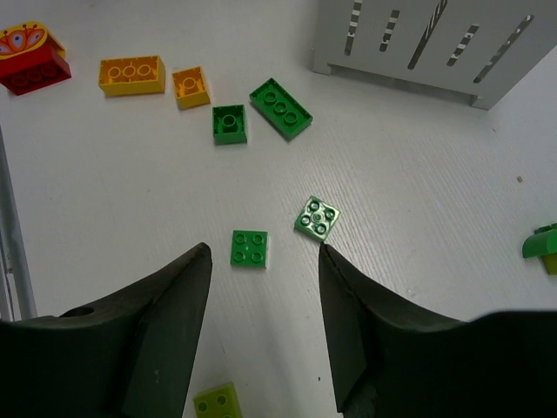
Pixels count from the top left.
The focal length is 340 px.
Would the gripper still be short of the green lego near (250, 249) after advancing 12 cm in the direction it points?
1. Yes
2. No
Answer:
2
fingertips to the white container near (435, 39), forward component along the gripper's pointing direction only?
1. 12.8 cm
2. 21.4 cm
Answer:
2
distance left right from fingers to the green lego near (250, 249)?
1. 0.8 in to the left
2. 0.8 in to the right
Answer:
1
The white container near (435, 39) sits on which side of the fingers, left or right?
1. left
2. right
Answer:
2
